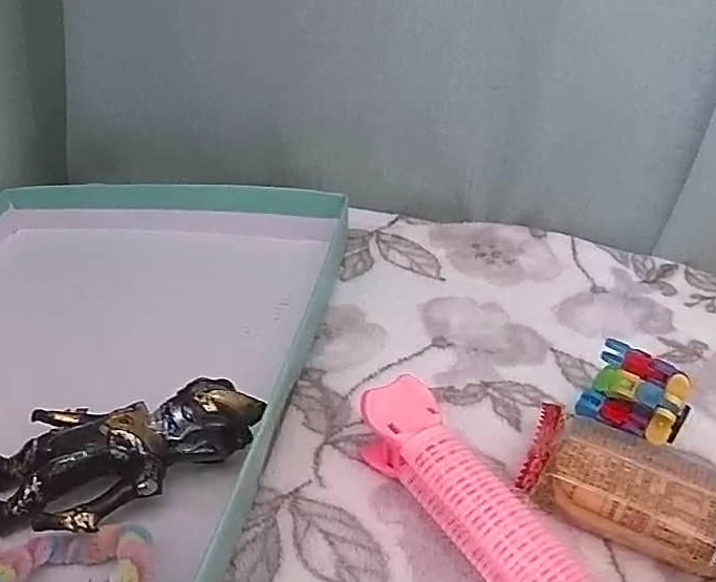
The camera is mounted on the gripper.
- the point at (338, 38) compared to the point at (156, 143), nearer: the point at (338, 38)
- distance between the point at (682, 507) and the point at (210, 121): 32 centimeters
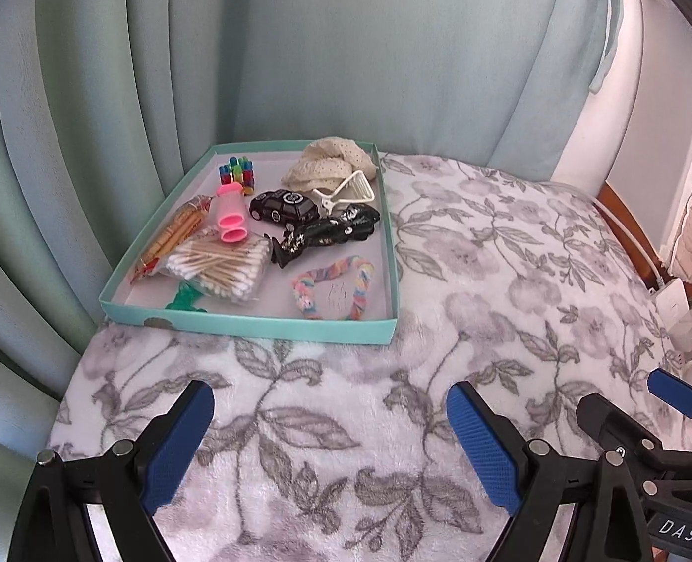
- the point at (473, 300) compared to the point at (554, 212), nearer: the point at (473, 300)
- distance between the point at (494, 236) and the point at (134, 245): 36 centimeters
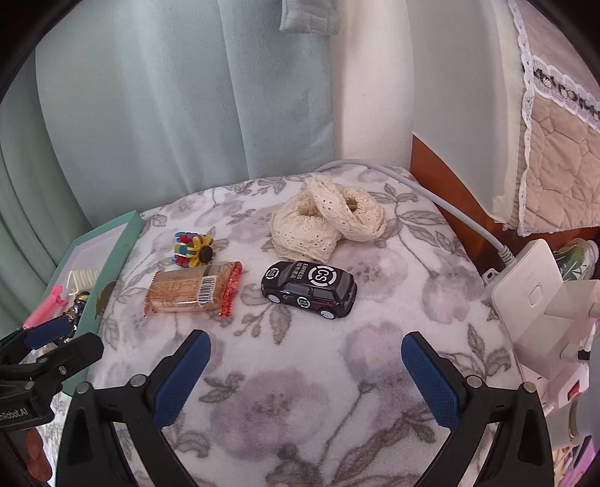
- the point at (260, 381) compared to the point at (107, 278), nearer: the point at (260, 381)
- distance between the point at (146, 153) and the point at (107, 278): 19 centimeters
